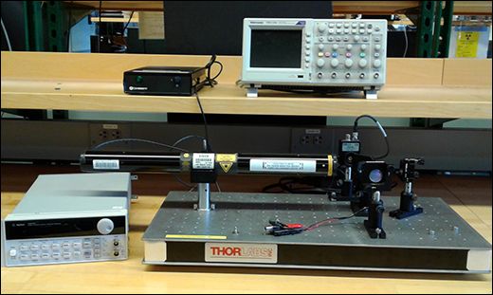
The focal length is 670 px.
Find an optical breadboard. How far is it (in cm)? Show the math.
Position in the image: (314, 246)
Opposite edges: (149, 229), (490, 246)
Size in pixels = sqrt((490 - 149)^2 + (246 - 229)^2) = 341 px
Physical size: about 66.4 cm
Distance from the camera = focal length * physical size / size in pixels = 670 * 66.4 / 341 = 130.5 cm
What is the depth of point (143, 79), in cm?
144.1
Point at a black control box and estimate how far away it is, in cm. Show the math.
Position in the image: (164, 81)
Opposite edges: (123, 82), (205, 79)
Size in pixels = sqrt((205 - 123)^2 + (82 - 79)^2) = 82 px
Physical size: about 17.6 cm
Distance from the camera = focal length * physical size / size in pixels = 670 * 17.6 / 82 = 143.8 cm
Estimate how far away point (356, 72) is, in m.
1.433
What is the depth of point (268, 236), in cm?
130.5
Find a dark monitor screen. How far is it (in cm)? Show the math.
Position in the image: (276, 48)
Opposite edges: (250, 48), (301, 48)
Size in pixels = 301 - 250 = 51 px
Physical size: about 10.9 cm
Distance from the camera = focal length * physical size / size in pixels = 670 * 10.9 / 51 = 143.2 cm
